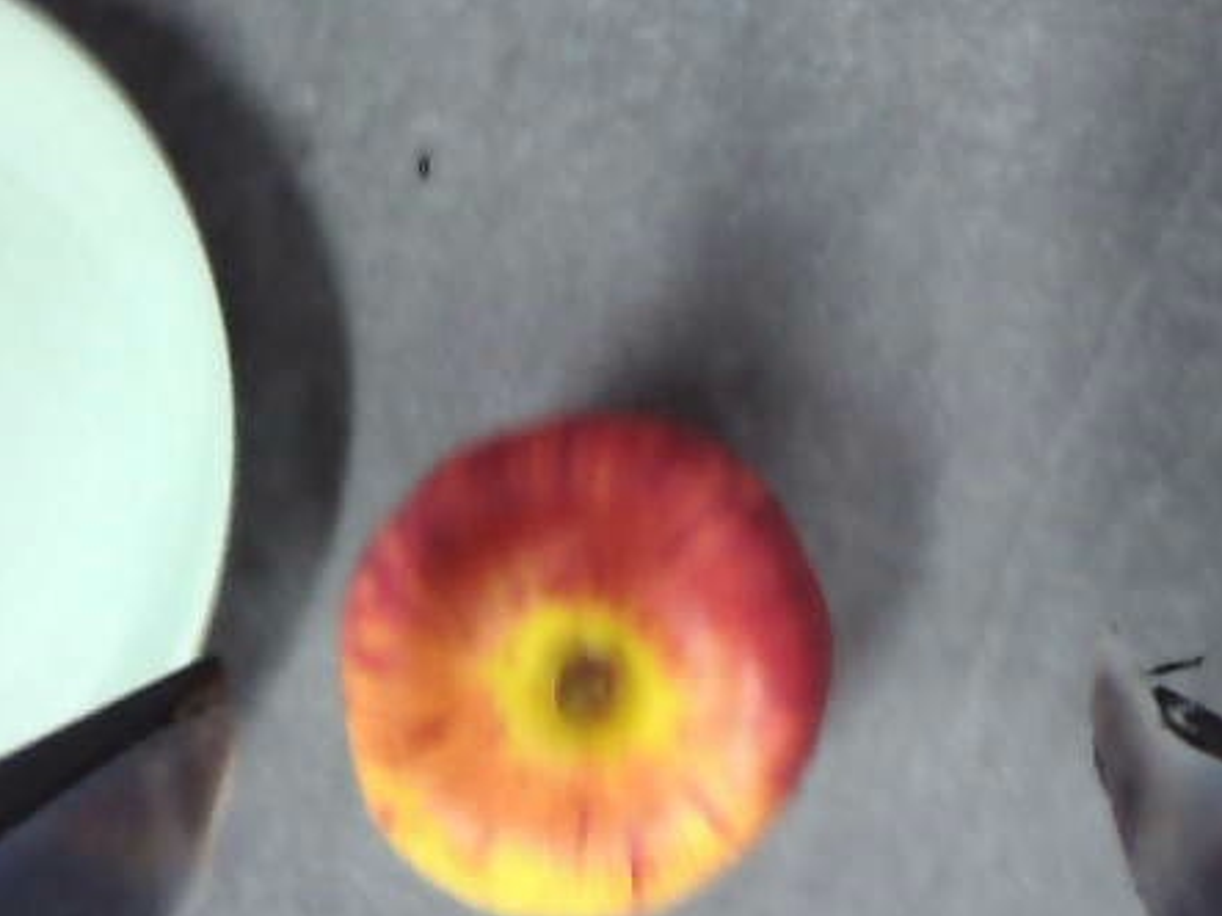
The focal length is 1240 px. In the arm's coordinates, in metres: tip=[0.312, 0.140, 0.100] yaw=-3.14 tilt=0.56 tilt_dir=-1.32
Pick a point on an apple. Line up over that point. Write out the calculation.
Apple: pixel (588, 624)
Spot straight below the gripper: (705, 691)
Gap right in the image: about -0.015 m
Gap up in the image: about 0.008 m
Image right, in the arm's axes = (cos(yaw), sin(yaw)) = (cos(-3.14), sin(-3.14)) = (-1.000, -0.002)
Image up, in the arm's axes = (-sin(yaw), cos(yaw)) = (0.002, -1.000)
Move = gap right * image right + gap up * image up = -0.015 * (-1.000, -0.002) + 0.008 * (0.002, -1.000) = (0.015, -0.008) m
New position = tip + move = (0.312, 0.140) + (0.015, -0.008) = (0.327, 0.132) m
Distance to move = sqrt(0.015^2 + (-0.008)^2) = 0.017 m
Lined up to begin with (within 0.02 m)? 0.017 < 0.02, so yes
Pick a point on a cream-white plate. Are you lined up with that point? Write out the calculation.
Cream-white plate: pixel (6, 362)
Spot straight below the gripper: (705, 691)
Gap right in the image: about -0.145 m
Gap up in the image: about 0.060 m
Image right, in the arm's axes = (cos(yaw), sin(yaw)) = (cos(-3.14), sin(-3.14)) = (-1.000, -0.002)
Image up, in the arm's axes = (-sin(yaw), cos(yaw)) = (0.002, -1.000)
Move = gap right * image right + gap up * image up = -0.145 * (-1.000, -0.002) + 0.060 * (0.002, -1.000) = (0.145, -0.060) m
New position = tip + move = (0.312, 0.140) + (0.145, -0.060) = (0.457, 0.080) m
Distance to move = sqrt(0.145^2 + (-0.060)^2) = 0.157 m
Lined up (within 0.02 m)? 0.157 >= 0.02, so no
